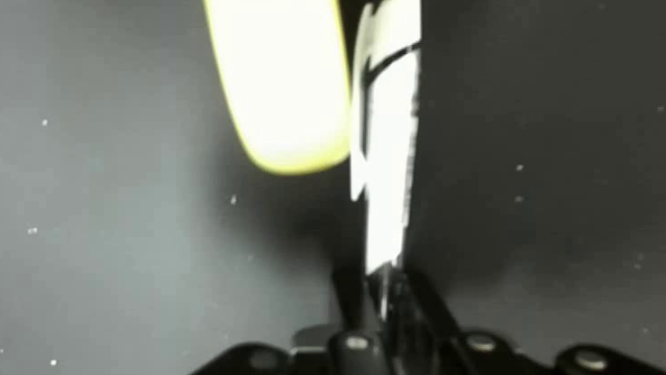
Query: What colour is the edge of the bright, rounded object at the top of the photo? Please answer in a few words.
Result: Yellow
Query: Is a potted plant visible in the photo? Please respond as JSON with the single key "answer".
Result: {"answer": "no"}
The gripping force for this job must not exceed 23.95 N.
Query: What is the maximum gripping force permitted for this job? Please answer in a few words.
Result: 23.95 N
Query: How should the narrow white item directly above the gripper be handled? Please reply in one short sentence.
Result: Grip it gently near its lower end and keep it clear of the rounded object beside it.
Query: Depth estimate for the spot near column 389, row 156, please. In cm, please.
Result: Close to 15.2 centimetres.
